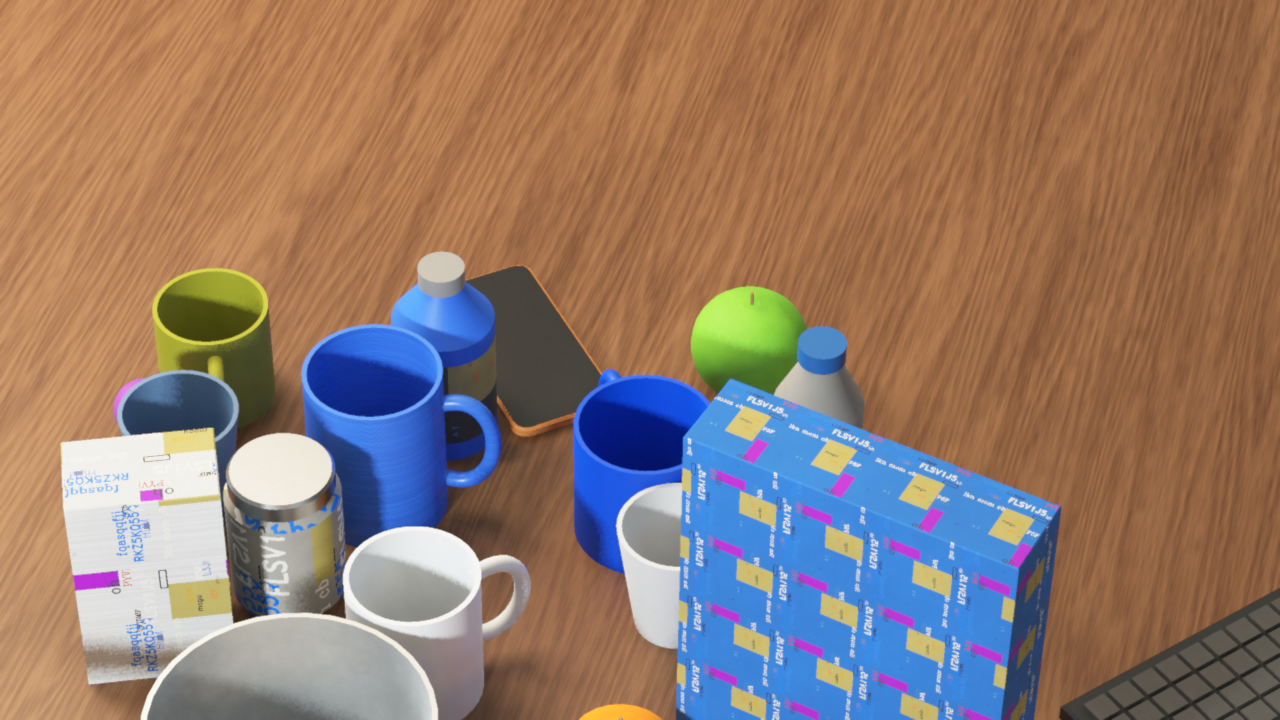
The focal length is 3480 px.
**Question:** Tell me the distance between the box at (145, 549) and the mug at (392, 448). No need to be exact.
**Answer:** 0.2 m

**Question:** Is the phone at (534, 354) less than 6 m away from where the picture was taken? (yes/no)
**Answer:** Yes

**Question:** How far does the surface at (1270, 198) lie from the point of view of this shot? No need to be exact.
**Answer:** 2.5 m

